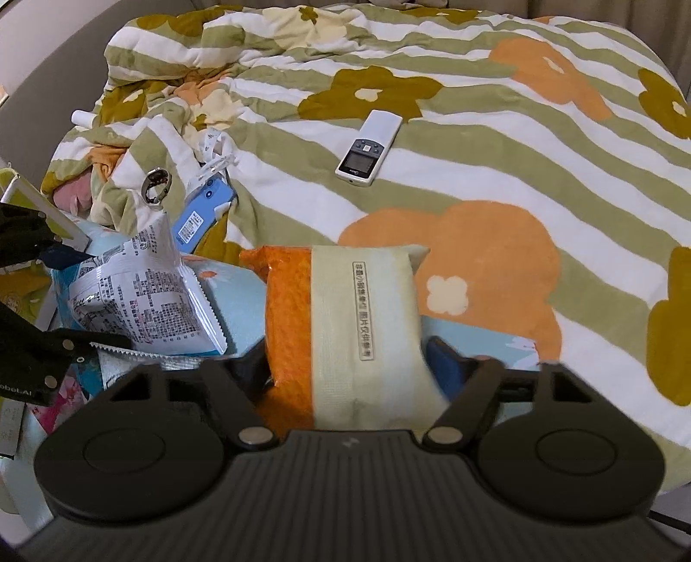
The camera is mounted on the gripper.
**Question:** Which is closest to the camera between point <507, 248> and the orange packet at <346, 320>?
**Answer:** the orange packet at <346, 320>

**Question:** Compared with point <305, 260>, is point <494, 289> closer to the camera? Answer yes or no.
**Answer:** no

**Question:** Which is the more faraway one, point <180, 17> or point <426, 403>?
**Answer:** point <180, 17>

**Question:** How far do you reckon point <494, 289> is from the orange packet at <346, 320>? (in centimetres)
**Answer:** roughly 26.0 cm

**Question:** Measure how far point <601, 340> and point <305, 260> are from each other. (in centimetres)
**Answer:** roughly 35.1 cm

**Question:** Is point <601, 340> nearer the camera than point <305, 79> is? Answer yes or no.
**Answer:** yes

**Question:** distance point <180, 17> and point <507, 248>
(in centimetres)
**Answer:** roughly 103.1 cm

